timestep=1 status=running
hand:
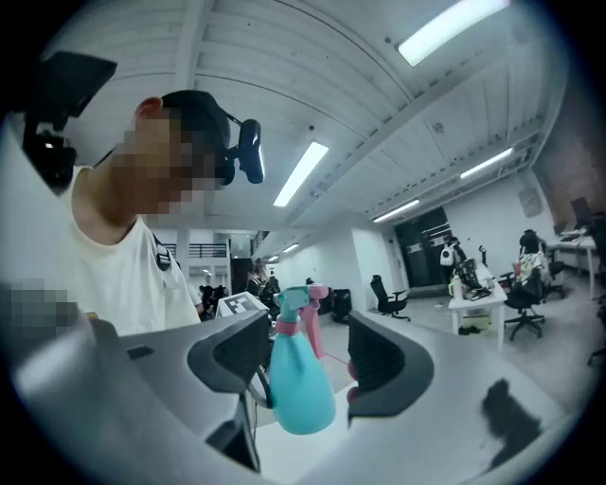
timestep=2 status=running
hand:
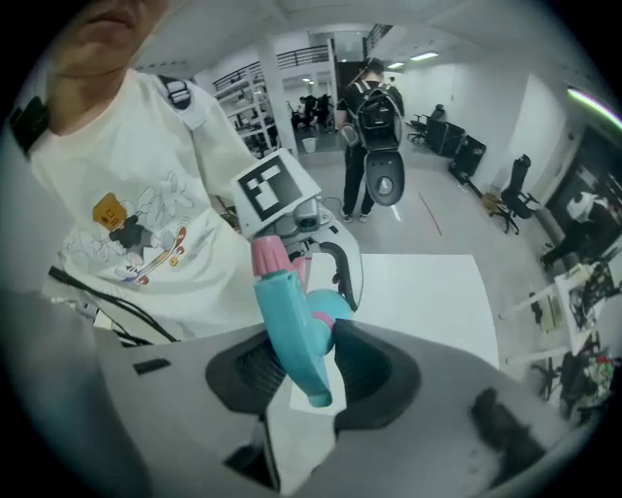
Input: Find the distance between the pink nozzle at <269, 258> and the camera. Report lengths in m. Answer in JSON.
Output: {"answer_m": 0.06}
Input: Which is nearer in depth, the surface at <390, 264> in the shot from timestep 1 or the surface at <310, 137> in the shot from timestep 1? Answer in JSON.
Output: {"answer": "surface at <310, 137> in the shot from timestep 1"}
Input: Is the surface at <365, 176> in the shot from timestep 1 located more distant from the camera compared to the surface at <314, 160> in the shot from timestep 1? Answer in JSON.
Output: {"answer": true}
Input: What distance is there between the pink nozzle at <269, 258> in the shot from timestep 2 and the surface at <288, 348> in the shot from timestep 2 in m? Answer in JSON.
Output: {"answer_m": 0.05}
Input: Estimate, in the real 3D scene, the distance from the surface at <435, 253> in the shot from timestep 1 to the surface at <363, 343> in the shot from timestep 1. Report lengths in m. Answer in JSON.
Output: {"answer_m": 5.58}
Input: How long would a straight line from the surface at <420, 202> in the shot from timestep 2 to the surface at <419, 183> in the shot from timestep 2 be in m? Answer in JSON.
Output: {"answer_m": 0.61}
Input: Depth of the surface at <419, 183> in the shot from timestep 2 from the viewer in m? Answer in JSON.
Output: {"answer_m": 2.16}
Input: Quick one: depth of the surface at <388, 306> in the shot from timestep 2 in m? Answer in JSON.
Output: {"answer_m": 0.50}
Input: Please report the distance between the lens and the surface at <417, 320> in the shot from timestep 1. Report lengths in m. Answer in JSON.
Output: {"answer_m": 2.42}
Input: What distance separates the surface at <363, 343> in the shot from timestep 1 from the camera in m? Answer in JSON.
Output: {"answer_m": 0.07}
